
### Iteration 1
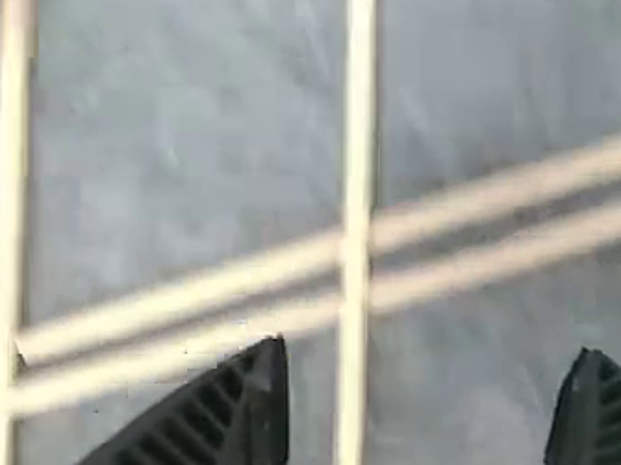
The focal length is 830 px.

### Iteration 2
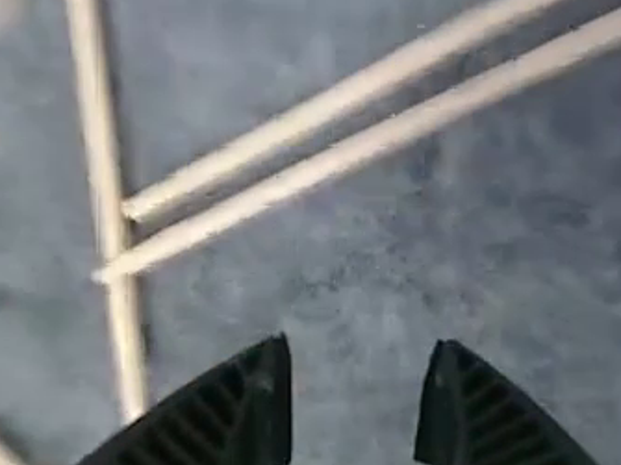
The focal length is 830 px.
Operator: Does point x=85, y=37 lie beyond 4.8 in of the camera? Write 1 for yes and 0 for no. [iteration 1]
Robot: 1
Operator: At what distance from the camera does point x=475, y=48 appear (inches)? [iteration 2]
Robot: roughly 7.5 in
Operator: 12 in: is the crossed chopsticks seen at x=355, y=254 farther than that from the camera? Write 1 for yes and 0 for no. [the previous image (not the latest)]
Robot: 0
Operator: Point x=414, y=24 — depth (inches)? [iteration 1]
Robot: roughly 8.7 in
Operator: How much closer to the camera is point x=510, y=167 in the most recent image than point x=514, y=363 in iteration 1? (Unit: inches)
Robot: 1.1 in
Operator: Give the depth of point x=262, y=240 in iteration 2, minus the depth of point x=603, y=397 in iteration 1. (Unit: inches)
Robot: 3.2 in
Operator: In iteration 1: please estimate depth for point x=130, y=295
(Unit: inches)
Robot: roughly 8.5 in
